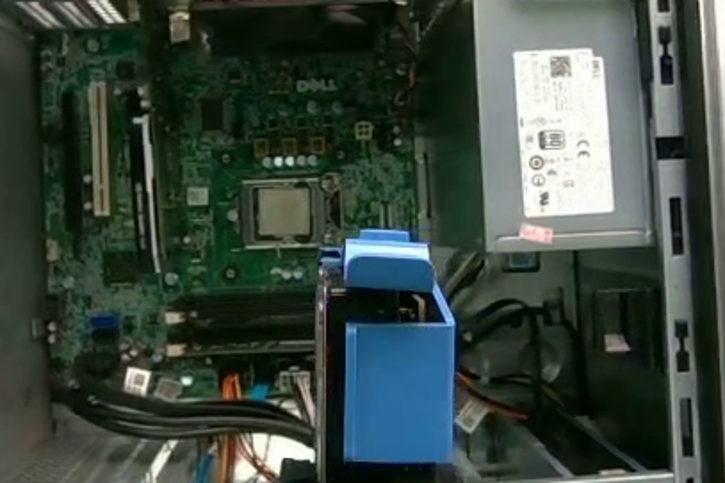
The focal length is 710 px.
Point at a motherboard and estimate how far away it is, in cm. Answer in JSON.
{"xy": [202, 170], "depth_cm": 46.0}
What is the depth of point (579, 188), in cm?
32.7
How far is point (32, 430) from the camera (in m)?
0.426
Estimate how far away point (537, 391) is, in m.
0.460
